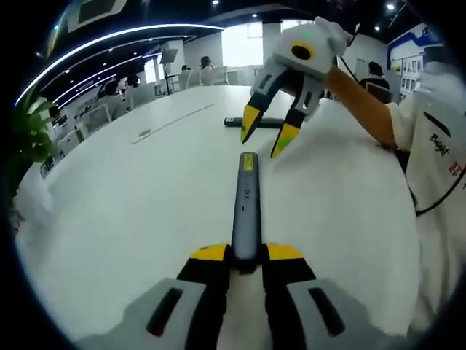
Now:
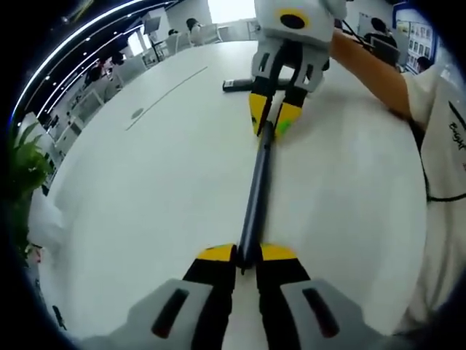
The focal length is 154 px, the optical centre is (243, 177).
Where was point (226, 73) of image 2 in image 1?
[229, 112]
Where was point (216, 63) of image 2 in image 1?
[221, 102]
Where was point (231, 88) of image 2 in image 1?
[231, 123]
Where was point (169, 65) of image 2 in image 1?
[177, 98]
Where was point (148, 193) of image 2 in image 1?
[143, 198]
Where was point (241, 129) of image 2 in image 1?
[238, 156]
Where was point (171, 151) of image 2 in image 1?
[172, 167]
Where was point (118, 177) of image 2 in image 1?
[116, 182]
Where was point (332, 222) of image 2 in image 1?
[321, 234]
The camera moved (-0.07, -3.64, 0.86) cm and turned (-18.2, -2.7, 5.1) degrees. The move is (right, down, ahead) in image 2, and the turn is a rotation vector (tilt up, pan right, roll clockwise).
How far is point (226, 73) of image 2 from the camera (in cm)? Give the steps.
In image 1: (229, 112)
Lens distortion: too large to triangulate
Depth by eye ≈ 31.6 cm
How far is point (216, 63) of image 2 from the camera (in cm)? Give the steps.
In image 1: (221, 102)
Lens distortion: too large to triangulate
Depth by eye ≈ 38.2 cm
